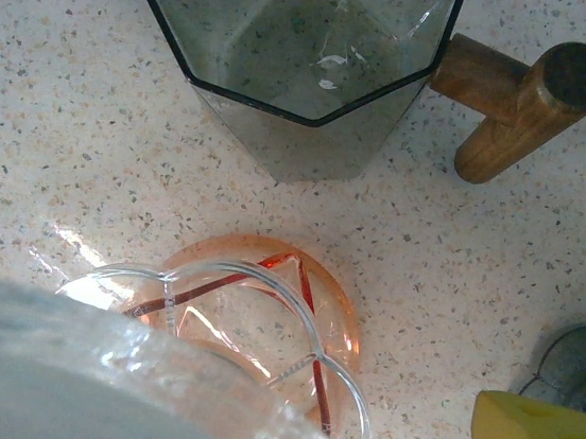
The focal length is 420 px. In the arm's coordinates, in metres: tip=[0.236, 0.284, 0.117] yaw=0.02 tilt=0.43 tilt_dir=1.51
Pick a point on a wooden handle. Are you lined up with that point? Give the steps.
Wooden handle: pixel (533, 103)
Where the gripper would land: (321, 325)
Error right in the picture ≈ 0.054 m
Error up in the picture ≈ 0.074 m
Picture right, in the arm's axes = (cos(yaw), sin(yaw)) = (cos(0.02), sin(0.02)) = (1.000, 0.020)
Picture up, in the arm's axes = (-sin(yaw), cos(yaw)) = (-0.020, 1.000)
Move = error right × picture right + error up × picture up = 0.054 × (1.000, 0.020) + 0.074 × (-0.020, 1.000) = (0.053, 0.075) m
New position = tip + move = (0.236, 0.284) + (0.053, 0.075) = (0.289, 0.359) m
Length of the move = √(0.053² + 0.075²) = 0.092 m
Lined up (within 0.02 m)? 0.092 ≥ 0.02, so no
